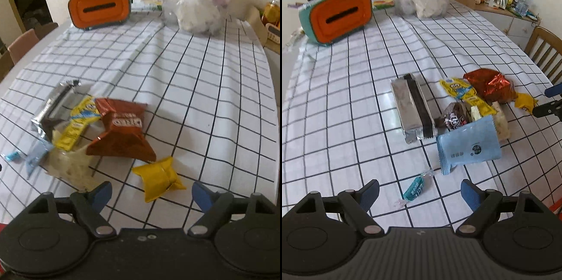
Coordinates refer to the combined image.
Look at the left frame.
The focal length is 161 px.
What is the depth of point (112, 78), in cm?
28.3
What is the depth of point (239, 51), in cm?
34.3
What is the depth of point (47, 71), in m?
0.31
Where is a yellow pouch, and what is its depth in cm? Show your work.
Location: (159, 178)
Edges: (153, 162), (164, 193)
Span in pixels = sqrt((164 - 153)**2 + (193 - 162)**2) = 33 px
Physical span ~ 3.9 cm
Distance from the camera = focal length * physical span / span in pixels = 161 * 3.9 / 33 = 19.0 cm
